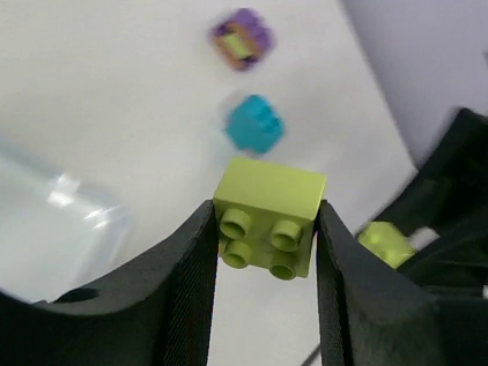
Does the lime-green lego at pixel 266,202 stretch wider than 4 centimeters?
no
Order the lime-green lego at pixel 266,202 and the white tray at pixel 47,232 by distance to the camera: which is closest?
the lime-green lego
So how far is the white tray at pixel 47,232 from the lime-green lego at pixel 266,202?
31.0 centimeters
